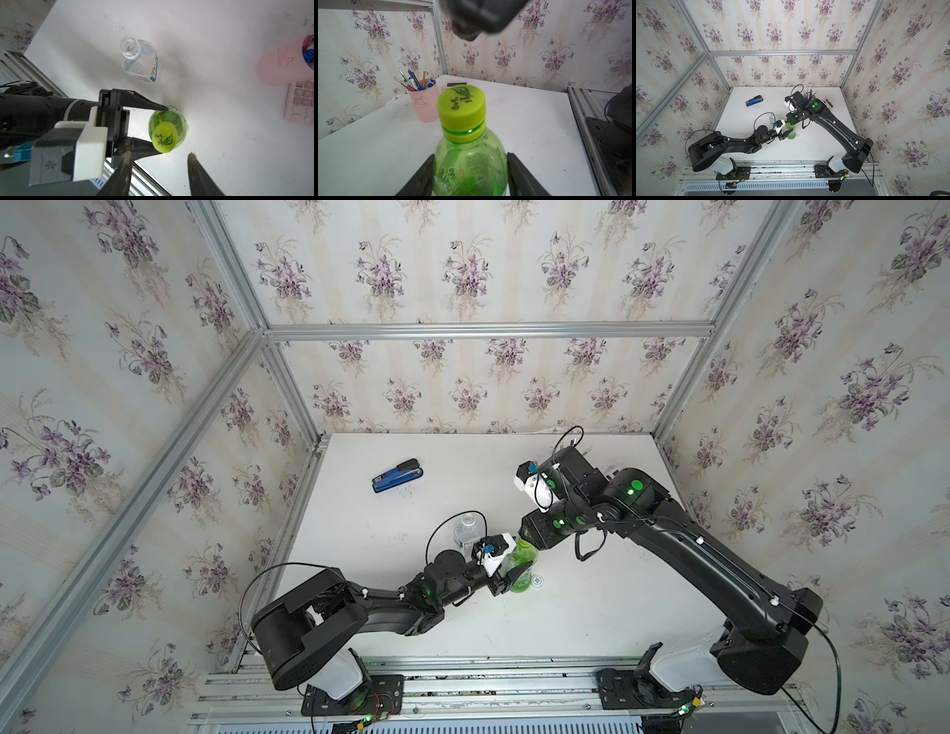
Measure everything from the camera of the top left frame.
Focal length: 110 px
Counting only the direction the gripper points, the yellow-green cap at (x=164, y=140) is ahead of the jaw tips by 3 cm.
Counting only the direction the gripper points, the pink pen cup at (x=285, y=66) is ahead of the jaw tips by 20 cm.
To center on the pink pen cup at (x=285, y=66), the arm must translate right.
